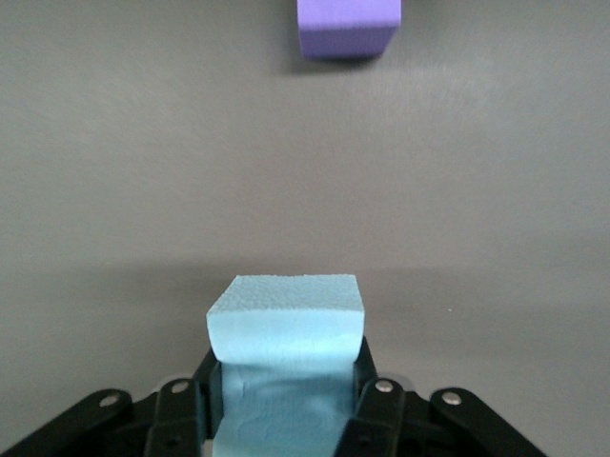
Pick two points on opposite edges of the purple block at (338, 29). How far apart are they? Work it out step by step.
Physical size: about 6.0 cm
Opposite edges: (299, 29), (396, 29)
Size in pixels = 396 - 299 = 97 px
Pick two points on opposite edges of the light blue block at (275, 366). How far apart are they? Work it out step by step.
Physical size: about 4.8 cm
Opposite edges: (222, 366), (352, 366)
Size in pixels = 352 - 222 = 130 px
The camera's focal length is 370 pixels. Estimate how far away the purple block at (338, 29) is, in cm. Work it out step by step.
Depth = focal length * physical size / size in pixels = 370 * 6.0 / 97 = 22.9 cm
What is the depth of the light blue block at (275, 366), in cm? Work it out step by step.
Depth = focal length * physical size / size in pixels = 370 * 4.8 / 130 = 13.7 cm
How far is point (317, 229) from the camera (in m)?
0.29
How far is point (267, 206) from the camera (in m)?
0.29
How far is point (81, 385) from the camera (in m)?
0.32
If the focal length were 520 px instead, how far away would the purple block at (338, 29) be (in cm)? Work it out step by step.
Depth = focal length * physical size / size in pixels = 520 * 6.0 / 97 = 32.2 cm
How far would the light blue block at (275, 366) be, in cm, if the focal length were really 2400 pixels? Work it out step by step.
Depth = focal length * physical size / size in pixels = 2400 * 4.8 / 130 = 88.6 cm
